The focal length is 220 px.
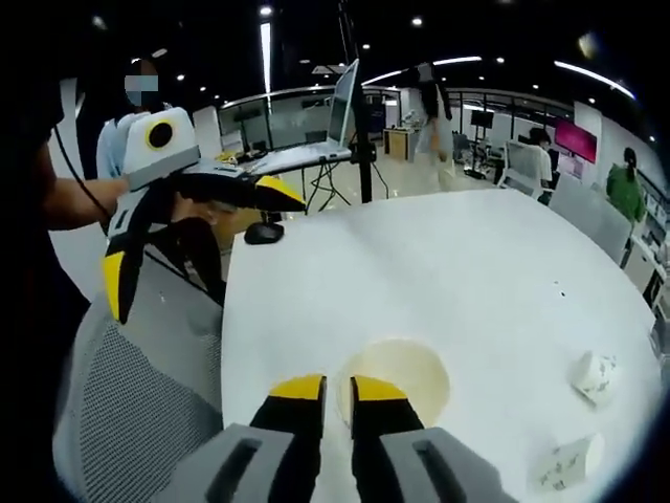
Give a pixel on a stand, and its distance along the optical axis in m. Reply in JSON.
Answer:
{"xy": [307, 156], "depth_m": 0.505}

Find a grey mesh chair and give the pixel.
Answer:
[135,409]

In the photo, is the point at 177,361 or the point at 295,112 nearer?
the point at 177,361

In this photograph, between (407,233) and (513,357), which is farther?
(407,233)

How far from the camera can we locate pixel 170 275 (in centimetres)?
24.7

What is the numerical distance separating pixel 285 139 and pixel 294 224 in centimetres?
620.9

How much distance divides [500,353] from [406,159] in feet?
16.725

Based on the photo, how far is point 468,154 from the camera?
4.184 m

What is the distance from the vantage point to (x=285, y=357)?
0.828ft

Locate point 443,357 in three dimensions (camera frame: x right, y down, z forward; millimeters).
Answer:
(129, 105, 228)

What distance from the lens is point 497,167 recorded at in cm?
330.5

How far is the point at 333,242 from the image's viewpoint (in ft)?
1.474

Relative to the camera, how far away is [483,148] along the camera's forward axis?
377.8 cm

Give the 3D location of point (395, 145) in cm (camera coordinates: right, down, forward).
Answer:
(138.6, -295.2, 445.7)

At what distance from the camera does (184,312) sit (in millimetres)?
250

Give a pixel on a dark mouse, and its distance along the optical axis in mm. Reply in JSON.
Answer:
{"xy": [262, 233], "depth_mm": 475}

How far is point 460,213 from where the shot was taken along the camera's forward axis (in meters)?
0.528

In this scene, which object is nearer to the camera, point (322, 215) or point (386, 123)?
point (322, 215)

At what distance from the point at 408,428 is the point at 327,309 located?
25.3cm

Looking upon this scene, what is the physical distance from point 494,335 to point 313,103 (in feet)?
21.888
